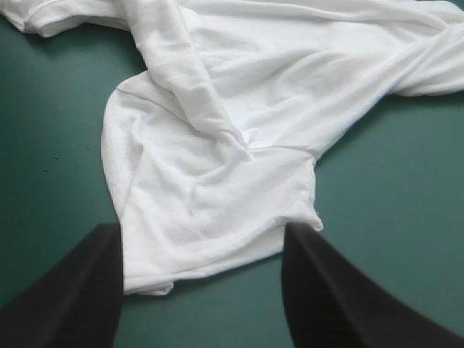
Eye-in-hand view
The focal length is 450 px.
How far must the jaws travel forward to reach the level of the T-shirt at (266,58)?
~30.1 centimeters
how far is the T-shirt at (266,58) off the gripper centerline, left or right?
6.0 centimeters right
